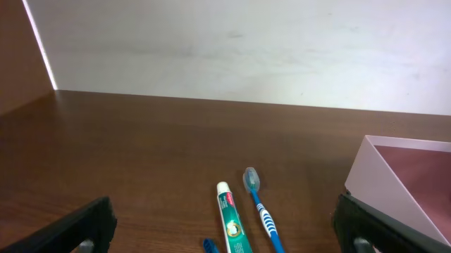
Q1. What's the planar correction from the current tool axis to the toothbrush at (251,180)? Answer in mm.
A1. right: 37; down: 141

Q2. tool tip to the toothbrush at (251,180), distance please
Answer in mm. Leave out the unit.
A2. 241

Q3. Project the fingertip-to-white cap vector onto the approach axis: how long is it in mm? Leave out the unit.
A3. 171

